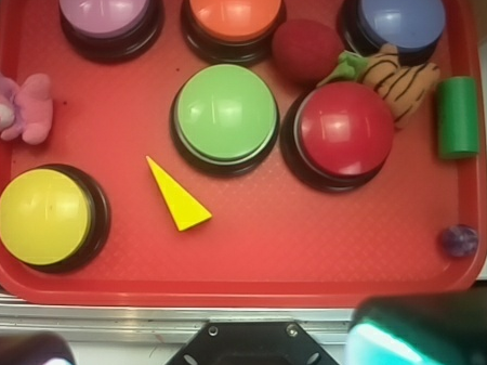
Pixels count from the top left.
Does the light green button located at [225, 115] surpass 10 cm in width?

No.

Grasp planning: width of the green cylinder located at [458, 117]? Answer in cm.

I'd put it at 3 cm.

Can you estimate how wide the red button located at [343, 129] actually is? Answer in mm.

It's about 75 mm across.

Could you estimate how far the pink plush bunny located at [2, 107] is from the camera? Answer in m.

About 0.25 m.

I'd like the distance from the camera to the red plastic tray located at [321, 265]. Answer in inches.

I'd say 11 in.

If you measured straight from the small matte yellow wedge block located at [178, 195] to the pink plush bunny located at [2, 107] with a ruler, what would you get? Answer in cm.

That's roughly 14 cm.

